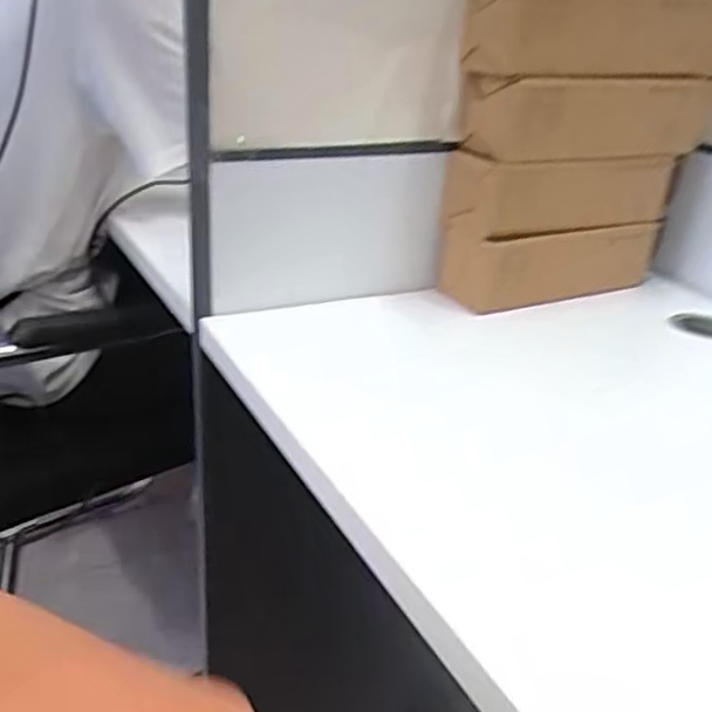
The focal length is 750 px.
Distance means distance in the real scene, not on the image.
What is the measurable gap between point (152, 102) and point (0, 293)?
31.3 centimetres

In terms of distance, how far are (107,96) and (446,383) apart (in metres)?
0.60

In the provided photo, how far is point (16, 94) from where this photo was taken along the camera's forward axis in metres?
0.90

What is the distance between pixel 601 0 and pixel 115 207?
62.2 centimetres

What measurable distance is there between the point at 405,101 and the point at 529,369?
27.1 centimetres

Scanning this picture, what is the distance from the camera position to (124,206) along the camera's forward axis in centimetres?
99.0

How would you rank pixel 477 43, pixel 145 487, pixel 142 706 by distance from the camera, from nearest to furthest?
pixel 142 706, pixel 477 43, pixel 145 487

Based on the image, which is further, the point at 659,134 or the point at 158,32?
the point at 158,32

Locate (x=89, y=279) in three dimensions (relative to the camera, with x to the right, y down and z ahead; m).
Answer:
(-0.371, -0.106, 1.024)

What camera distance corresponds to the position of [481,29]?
62.4 centimetres

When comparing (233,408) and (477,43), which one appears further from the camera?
(233,408)

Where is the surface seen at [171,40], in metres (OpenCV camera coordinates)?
(-0.219, -0.373, 0.892)

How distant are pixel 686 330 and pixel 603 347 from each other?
2.88 inches

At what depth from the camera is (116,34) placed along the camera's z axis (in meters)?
0.87

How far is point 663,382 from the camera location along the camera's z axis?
0.71 meters

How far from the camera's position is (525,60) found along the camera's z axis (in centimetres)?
64.9

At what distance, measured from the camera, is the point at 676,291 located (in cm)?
75.1

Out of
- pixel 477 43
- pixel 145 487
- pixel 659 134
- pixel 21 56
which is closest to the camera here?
pixel 477 43

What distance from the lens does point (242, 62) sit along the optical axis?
753 millimetres

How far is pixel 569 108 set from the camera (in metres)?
0.64

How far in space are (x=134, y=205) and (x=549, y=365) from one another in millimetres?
591

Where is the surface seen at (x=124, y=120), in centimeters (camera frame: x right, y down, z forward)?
(-30.8, -31.3, 99.4)
